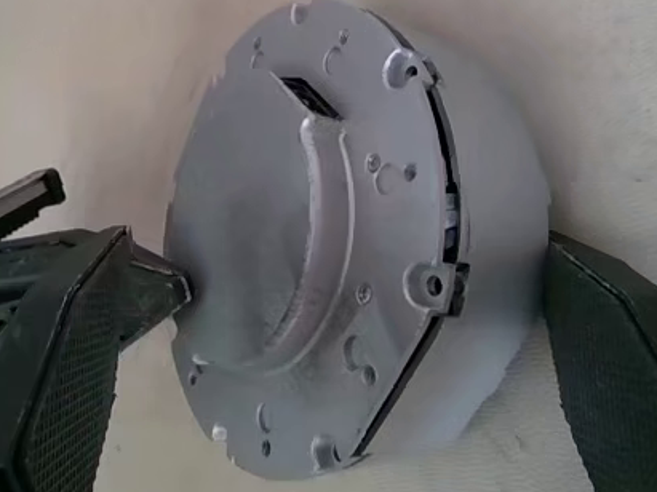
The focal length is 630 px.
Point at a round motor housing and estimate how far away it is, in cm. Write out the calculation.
Pixel: (357, 216)
Endpoints: (357, 8), (357, 460)
Size in pixels = 460 - 8 = 452 px
Physical size ≈ 7.1 cm
Depth = focal length × physical size / size in pixels = 630 × 7.1 / 452 = 9.9 cm
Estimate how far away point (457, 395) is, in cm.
9.3
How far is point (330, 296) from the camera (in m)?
0.096
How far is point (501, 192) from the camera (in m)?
0.090
